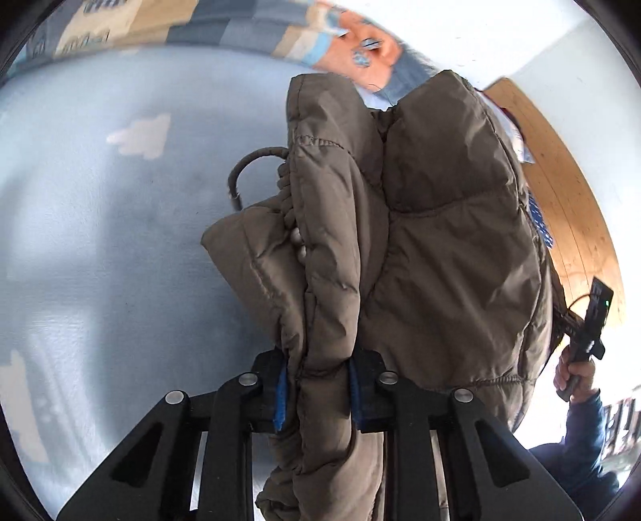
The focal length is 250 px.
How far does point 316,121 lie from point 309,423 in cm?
13.2

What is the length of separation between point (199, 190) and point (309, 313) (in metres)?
0.210

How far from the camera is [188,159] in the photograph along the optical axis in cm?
23.8

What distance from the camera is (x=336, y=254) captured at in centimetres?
9.1

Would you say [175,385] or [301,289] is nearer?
[301,289]

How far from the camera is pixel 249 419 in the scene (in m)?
0.061

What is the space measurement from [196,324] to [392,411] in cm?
17.7

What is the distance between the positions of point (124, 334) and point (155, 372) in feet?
0.135

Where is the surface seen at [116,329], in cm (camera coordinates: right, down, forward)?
(-16.9, 5.1, 14.9)

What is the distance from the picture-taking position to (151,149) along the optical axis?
0.219 meters

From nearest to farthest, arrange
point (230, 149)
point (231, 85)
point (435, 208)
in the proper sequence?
1. point (435, 208)
2. point (230, 149)
3. point (231, 85)

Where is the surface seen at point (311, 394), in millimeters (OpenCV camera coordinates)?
(-3, 49, 86)

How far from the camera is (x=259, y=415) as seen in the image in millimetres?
62

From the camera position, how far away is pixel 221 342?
19.1 cm

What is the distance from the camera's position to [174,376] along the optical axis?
0.161m

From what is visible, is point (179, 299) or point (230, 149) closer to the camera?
point (179, 299)

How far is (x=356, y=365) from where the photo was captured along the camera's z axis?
0.084m
